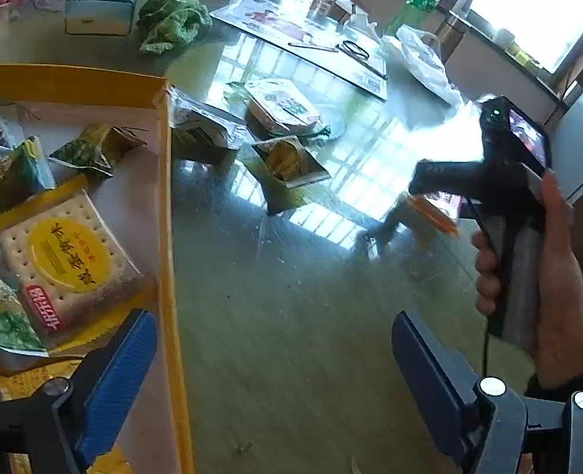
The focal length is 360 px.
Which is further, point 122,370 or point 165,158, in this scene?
point 165,158

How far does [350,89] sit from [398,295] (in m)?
0.327

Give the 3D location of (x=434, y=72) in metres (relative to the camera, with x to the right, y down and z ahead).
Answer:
(0.268, -0.298, 0.571)

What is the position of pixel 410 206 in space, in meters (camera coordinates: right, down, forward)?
(0.141, -0.035, 0.408)

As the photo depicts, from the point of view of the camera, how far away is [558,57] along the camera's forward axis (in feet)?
4.162

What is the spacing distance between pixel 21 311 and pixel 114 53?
32.5 centimetres

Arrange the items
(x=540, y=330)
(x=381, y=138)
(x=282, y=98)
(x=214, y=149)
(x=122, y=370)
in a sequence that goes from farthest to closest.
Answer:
(x=381, y=138) → (x=282, y=98) → (x=214, y=149) → (x=540, y=330) → (x=122, y=370)

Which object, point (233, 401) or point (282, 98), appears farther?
point (282, 98)

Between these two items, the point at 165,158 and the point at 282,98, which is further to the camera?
the point at 282,98

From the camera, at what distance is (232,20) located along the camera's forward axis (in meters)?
0.492

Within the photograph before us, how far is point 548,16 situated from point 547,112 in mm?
503

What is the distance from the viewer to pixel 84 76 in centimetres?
23.3

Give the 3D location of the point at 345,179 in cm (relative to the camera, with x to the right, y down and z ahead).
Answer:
(5.8, -6.0, 37.4)

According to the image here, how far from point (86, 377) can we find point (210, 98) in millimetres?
338

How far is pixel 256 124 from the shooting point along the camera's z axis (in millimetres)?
361

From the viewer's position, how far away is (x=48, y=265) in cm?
16.2

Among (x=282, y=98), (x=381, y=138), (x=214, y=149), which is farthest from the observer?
(x=381, y=138)

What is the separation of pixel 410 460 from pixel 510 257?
0.589ft

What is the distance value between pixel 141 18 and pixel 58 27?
11.4 cm

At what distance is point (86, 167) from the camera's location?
20.7 centimetres

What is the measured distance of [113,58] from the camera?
0.329 m

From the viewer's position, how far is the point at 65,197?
0.630ft

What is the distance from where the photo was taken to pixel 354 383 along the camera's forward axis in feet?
0.864
